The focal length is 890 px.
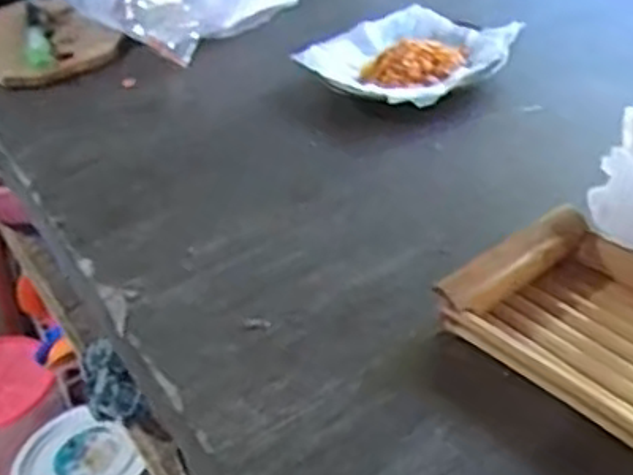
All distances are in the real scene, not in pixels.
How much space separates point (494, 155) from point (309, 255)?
7.44 inches

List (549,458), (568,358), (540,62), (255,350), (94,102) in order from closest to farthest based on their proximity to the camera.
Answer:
(549,458)
(568,358)
(255,350)
(540,62)
(94,102)

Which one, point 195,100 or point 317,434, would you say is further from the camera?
point 195,100

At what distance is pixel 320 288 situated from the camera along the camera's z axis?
63.4cm

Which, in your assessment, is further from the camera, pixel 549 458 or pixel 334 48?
pixel 334 48

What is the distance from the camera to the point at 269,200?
74.5cm

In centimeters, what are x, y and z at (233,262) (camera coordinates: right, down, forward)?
(-6.2, 1.8, 67.3)

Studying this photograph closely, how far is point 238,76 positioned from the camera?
100.9cm

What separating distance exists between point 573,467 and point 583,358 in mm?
85

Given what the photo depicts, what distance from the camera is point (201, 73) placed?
0.989 metres

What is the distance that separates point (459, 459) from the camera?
0.489m

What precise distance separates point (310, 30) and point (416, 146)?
1.223 ft

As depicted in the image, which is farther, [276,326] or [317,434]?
[276,326]

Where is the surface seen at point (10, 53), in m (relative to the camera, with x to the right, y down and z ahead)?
(-0.369, -0.223, 1.082)

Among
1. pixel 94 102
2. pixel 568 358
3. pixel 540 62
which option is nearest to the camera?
pixel 568 358

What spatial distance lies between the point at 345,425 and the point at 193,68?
56.9cm

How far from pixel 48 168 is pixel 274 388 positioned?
0.396m

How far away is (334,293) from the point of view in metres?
0.628

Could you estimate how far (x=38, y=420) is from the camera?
174.7 centimetres

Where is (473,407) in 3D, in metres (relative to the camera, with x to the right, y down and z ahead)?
(0.092, 0.099, 0.517)

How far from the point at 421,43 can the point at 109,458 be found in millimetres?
949

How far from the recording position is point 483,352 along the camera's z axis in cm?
55.1

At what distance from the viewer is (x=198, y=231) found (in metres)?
0.721
